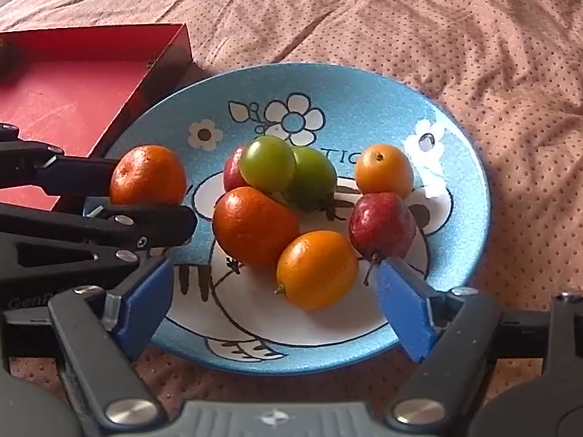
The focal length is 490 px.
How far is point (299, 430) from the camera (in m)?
0.053
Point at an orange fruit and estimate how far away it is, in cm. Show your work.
Location: (148, 175)
Edge pixels: (113, 175), (185, 175)
Span in pixels = 185 − 113 = 72 px
True span ≈ 3.3 cm
Distance from the camera = focal length × true span ÷ span in pixels = 490 × 3.3 ÷ 72 = 22.5 cm
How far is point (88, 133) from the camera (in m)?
0.318
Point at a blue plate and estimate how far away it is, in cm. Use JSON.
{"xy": [228, 322], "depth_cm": 20.9}
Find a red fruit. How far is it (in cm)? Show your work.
Location: (380, 228)
Edge pixels: (348, 228), (415, 222)
Span in pixels = √((415 − 348)² + (228 − 222)²) = 67 px
True span ≈ 3.1 cm
Distance from the camera = focal length × true span ÷ span in pixels = 490 × 3.1 ÷ 67 = 22.7 cm
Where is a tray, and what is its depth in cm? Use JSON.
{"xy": [80, 84], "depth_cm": 36.6}
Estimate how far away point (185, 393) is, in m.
0.178
